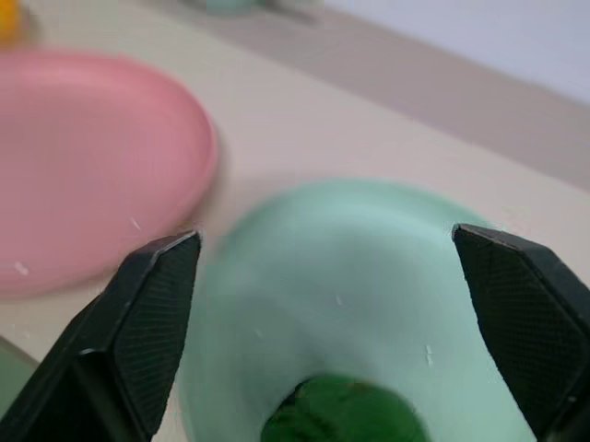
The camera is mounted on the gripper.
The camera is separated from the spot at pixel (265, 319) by 166 mm.
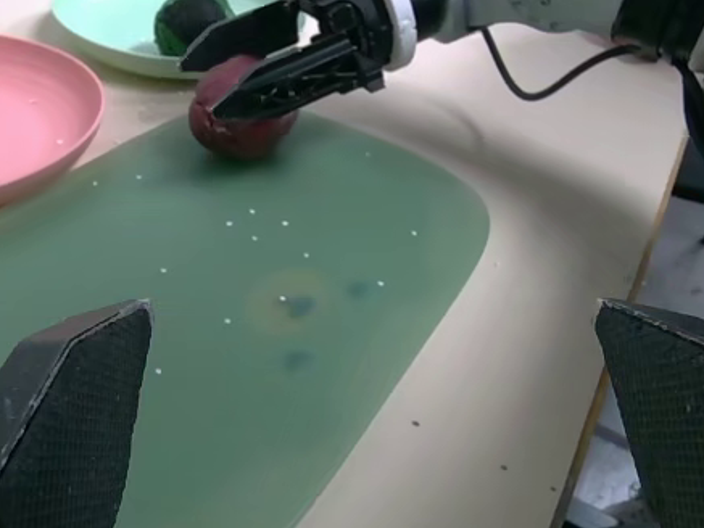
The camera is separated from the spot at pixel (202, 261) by 294 mm.
